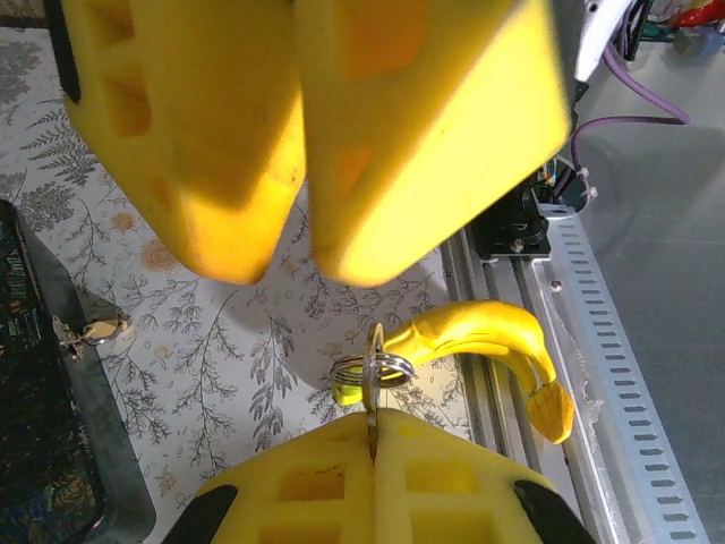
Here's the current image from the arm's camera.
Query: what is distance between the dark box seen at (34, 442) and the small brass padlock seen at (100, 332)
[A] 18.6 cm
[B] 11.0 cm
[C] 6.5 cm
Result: B
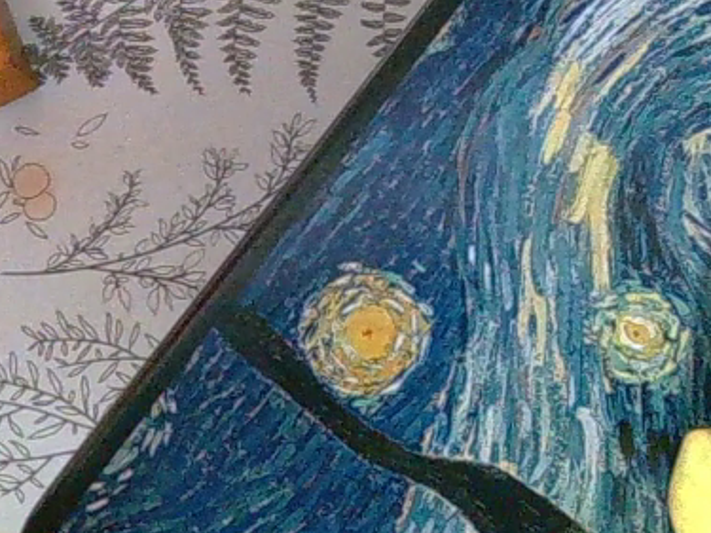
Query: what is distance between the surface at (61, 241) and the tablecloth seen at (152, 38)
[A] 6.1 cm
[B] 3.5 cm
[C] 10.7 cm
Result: A
